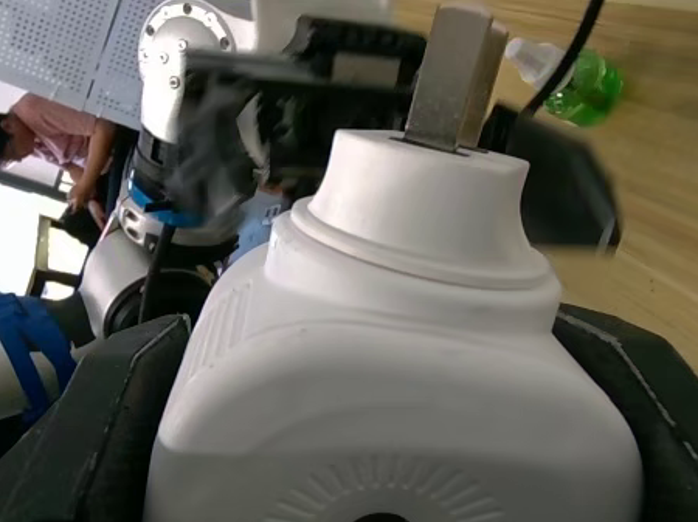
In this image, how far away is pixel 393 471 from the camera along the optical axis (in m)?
0.066

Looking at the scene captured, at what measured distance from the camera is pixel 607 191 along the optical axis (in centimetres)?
13.9

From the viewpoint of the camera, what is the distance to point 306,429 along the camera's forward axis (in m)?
0.063

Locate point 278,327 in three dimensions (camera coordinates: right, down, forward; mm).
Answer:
(-8, 7, 65)

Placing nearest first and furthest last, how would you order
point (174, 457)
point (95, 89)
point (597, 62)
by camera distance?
point (174, 457)
point (597, 62)
point (95, 89)

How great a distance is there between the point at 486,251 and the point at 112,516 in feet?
0.160

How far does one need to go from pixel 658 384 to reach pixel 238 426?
4.8 centimetres

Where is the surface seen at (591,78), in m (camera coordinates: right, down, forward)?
(0.150, -0.113, 0.385)

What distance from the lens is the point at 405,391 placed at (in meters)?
0.064

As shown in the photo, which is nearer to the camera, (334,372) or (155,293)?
(334,372)

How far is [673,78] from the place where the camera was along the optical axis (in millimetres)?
369

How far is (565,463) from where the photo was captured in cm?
6.6

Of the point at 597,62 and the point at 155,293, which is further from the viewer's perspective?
the point at 597,62

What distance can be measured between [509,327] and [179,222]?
0.893 feet

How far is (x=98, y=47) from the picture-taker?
1283 mm

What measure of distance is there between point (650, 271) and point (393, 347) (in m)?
0.329

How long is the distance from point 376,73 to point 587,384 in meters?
0.127

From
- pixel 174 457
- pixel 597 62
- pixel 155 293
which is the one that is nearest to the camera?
pixel 174 457

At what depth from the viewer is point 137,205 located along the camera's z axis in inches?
12.69

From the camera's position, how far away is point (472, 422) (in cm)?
6.4

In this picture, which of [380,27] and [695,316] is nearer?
[380,27]

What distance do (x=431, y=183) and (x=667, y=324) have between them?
316mm

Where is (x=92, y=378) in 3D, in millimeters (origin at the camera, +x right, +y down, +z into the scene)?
(-31, 14, 71)
